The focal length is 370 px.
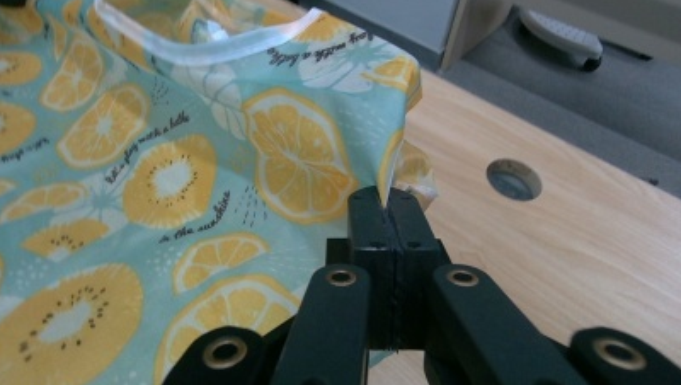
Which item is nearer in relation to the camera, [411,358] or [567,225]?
[411,358]

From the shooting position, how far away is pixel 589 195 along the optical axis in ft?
1.044

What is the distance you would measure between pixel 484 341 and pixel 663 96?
73.44 inches

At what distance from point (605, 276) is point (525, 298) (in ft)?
0.229

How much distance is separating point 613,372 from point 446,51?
148.2 cm

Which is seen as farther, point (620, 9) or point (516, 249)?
point (620, 9)

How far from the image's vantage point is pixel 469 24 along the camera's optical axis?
1.363 meters

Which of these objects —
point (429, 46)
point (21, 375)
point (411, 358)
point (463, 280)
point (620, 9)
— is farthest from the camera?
point (429, 46)

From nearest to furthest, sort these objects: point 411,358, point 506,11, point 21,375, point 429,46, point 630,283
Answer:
point 21,375 → point 411,358 → point 630,283 → point 429,46 → point 506,11

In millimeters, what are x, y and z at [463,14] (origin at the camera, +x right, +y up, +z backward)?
(430, 620, -1277)

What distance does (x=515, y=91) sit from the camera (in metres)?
1.368

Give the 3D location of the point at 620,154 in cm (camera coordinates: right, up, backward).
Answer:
(91.9, 12.6, -118.9)

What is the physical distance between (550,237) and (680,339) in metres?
0.099

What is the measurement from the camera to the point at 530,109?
130.6cm

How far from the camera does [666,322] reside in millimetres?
248

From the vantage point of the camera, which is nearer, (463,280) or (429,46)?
(463,280)

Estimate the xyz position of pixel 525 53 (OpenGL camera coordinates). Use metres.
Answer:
(0.776, 0.584, -1.535)

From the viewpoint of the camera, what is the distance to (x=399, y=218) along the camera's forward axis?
9.4 centimetres

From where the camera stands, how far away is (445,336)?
0.225 ft

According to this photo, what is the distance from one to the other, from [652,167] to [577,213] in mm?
1180

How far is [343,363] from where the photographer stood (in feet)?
0.167

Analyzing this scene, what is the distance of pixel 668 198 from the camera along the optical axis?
1.050 feet

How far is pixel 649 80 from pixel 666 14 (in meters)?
0.657
